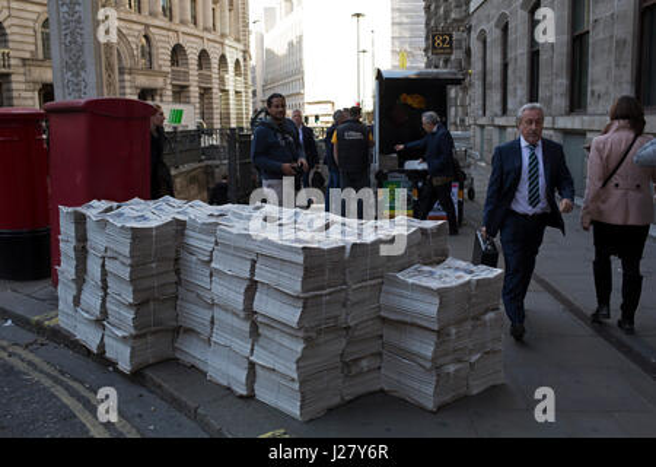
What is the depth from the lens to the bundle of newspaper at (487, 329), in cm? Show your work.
Edges: (488, 311), (488, 352)
Real span parallel to the image plane ≈ 25.0 cm
Span in pixels = 352 - 311 = 41 px
Focal length ≈ 680 px
Distance = focal length × real span / span in pixels = 680 × 25.0 / 41 = 414.6 cm
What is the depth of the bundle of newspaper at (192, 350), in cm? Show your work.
Edges: (180, 329), (206, 372)
Real span parallel to the image plane ≈ 35.4 cm
Span in pixels = √((206 - 180)² + (372 - 329)²) = 50 px
Distance = focal length × real span / span in pixels = 680 × 35.4 / 50 = 481.4 cm
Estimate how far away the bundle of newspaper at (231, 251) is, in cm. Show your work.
Edges: (237, 223), (236, 275)
Real span parallel to the image plane ≈ 32.0 cm
Span in pixels = √((237 - 236)² + (275 - 223)²) = 52 px
Distance = focal length × real span / span in pixels = 680 × 32.0 / 52 = 418.5 cm
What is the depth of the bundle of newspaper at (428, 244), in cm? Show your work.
Edges: (429, 220), (429, 264)
Real span parallel to the image plane ≈ 30.3 cm
Span in pixels = 264 - 220 = 44 px
Distance = focal length × real span / span in pixels = 680 × 30.3 / 44 = 468.3 cm
